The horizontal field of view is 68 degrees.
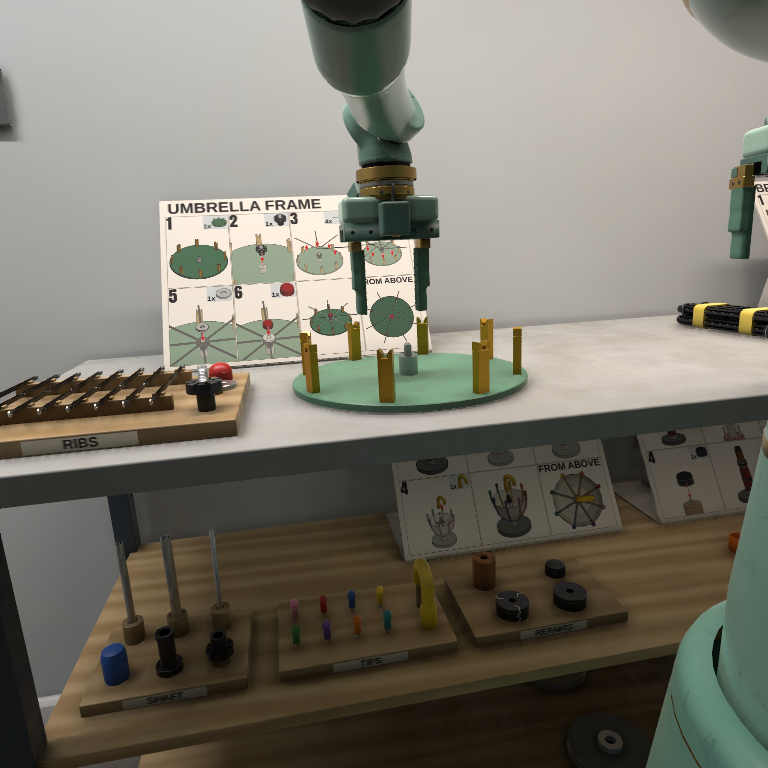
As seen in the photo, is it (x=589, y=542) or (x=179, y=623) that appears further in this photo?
(x=589, y=542)

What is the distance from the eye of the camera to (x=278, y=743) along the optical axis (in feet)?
3.43

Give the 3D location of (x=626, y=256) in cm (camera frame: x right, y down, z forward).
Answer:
(51.6, -27.1, 120.0)

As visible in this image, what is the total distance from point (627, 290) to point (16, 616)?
119.5cm

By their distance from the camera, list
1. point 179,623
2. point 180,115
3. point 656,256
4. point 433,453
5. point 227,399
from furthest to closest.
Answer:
point 656,256 → point 180,115 → point 179,623 → point 227,399 → point 433,453

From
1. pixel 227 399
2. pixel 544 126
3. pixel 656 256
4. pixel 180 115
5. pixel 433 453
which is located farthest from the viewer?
pixel 656 256

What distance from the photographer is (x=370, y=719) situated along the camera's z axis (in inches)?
42.81

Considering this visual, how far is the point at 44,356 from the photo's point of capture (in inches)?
40.61

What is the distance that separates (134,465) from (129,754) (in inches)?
15.65

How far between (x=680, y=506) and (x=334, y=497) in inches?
27.04

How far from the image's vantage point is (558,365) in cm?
78.3

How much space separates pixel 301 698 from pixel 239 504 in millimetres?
519

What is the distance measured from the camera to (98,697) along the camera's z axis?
0.70 m

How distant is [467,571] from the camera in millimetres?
959

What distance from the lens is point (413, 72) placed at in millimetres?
1042

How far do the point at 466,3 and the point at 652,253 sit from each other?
2.037 ft

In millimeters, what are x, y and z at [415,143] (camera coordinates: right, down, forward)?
(60, -456, 1071)

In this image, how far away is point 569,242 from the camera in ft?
3.84

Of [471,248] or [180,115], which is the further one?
[471,248]

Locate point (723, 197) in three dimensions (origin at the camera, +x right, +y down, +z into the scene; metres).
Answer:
(0.729, -0.401, 1.212)

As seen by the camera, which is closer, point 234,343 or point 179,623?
point 179,623

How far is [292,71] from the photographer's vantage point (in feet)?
3.30

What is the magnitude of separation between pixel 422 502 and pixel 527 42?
34.90 inches
